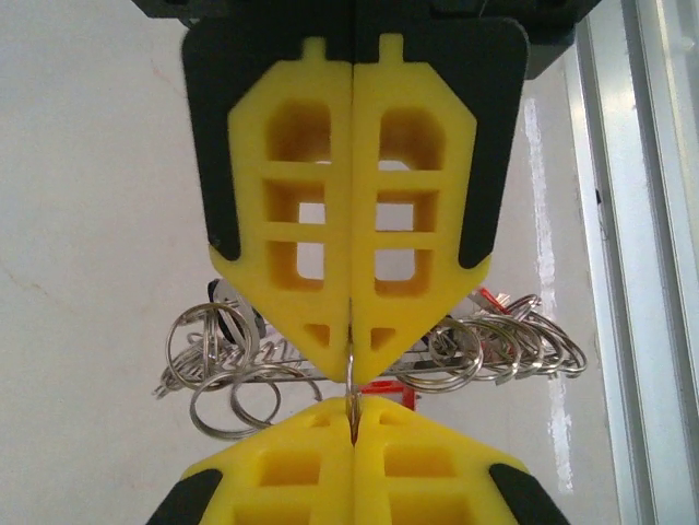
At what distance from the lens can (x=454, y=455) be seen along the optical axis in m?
0.067

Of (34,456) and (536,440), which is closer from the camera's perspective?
(536,440)

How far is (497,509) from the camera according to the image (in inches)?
2.10

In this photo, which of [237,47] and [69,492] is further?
[69,492]

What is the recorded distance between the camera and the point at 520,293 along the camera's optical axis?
0.248 m

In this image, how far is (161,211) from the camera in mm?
277

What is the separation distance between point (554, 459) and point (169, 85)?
33.1 centimetres

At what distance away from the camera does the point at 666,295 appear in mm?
240

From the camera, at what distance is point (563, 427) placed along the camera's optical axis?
238 mm

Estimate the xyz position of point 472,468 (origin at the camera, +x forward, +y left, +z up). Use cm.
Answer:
(6.3, -1.8, -3.0)

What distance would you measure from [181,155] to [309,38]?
0.794ft

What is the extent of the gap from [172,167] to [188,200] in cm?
2.6

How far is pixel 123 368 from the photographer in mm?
268

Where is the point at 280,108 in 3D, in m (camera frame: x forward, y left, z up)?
(0.069, 0.011, 0.025)

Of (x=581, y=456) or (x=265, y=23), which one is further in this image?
(x=581, y=456)

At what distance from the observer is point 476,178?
71 mm

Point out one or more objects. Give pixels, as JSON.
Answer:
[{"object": "keyring", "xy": [350, 381]}]

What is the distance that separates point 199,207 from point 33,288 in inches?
4.88
